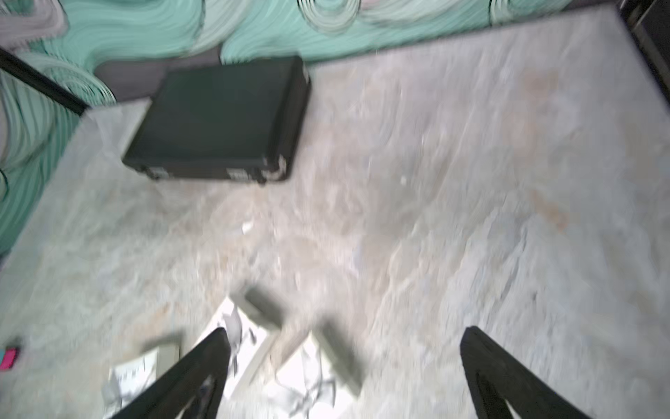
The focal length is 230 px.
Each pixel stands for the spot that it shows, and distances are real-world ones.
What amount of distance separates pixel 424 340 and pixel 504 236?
0.149m

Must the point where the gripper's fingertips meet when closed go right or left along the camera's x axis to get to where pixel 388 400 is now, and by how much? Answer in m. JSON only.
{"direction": "right", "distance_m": 0.051}

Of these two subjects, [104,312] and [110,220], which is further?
[110,220]

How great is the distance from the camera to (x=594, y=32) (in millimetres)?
355

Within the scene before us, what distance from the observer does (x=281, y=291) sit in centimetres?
32.1

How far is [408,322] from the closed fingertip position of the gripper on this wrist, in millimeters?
209

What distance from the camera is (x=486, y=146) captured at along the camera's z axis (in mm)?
329

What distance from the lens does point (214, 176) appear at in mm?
390

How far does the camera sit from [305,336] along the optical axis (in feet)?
0.963

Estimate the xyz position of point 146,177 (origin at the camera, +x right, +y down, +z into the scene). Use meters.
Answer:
(-0.393, -0.055, 0.472)

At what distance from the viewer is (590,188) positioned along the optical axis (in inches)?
11.00

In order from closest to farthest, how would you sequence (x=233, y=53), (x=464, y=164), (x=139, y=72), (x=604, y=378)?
(x=604, y=378)
(x=464, y=164)
(x=233, y=53)
(x=139, y=72)

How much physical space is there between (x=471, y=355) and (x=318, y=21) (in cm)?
52.5

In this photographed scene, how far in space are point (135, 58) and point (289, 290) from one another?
60.5 cm

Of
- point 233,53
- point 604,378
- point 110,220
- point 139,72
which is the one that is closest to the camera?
point 604,378

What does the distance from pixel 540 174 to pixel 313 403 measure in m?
0.366

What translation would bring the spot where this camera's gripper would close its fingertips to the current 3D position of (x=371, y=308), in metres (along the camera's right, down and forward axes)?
(0.037, 0.065, 0.193)

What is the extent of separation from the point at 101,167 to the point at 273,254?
49.5cm

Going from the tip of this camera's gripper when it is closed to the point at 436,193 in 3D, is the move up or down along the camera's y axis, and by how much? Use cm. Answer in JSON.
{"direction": "up", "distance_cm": 6.8}

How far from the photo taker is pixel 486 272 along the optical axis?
0.274 meters

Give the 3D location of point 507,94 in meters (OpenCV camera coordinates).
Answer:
(0.249, -0.157, 0.352)

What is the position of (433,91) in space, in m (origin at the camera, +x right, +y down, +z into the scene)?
(0.152, -0.175, 0.384)

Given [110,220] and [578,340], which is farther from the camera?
[110,220]

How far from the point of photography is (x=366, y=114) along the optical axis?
0.399 metres

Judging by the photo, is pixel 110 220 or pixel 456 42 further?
pixel 110 220

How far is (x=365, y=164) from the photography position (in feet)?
1.193

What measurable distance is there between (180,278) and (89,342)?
6.57 inches
